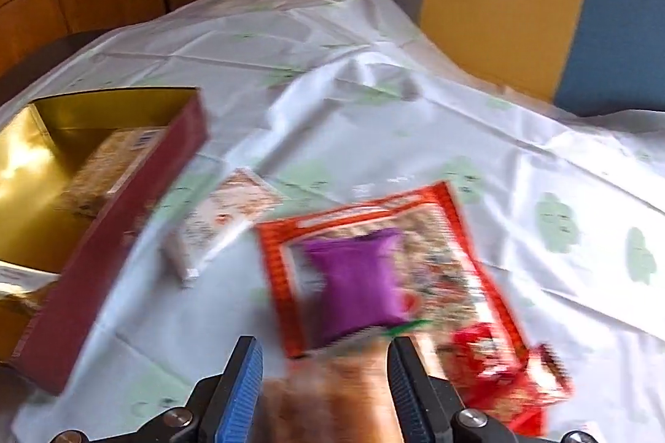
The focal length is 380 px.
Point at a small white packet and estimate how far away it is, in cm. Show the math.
Pixel: (221, 221)
Edge pixels: (172, 263), (264, 181)
Size in pixels = √((264 − 172)² + (263 − 181)²) = 123 px
Actual size ≈ 9.0 cm
Depth = focal length × actual size / size in pixels = 380 × 9.0 / 123 = 27.8 cm
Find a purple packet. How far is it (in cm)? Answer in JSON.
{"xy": [355, 277], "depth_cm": 20.4}
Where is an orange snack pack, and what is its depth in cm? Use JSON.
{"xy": [339, 435], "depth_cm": 15.6}
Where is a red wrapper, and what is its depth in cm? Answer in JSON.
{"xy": [505, 370], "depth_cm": 18.6}
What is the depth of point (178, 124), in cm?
27.9
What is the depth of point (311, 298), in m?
0.236
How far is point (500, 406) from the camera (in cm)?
17.1
